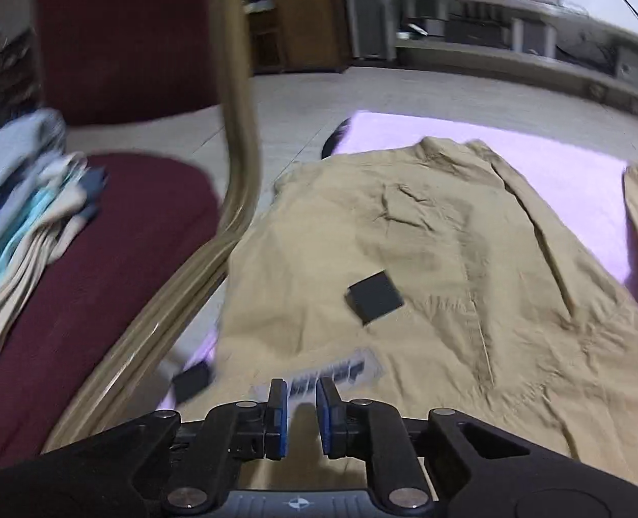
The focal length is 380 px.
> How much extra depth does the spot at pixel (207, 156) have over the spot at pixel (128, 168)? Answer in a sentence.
It's 1057mm farther away.
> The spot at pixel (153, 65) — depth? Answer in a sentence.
The depth is 297mm.
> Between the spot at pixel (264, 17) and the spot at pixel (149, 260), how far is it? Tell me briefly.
Roughly 2148mm.
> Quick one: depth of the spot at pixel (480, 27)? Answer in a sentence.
I'd say 1666mm.
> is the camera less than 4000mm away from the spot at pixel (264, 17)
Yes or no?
Yes.
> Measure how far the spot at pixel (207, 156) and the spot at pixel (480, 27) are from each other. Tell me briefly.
1626mm or so.
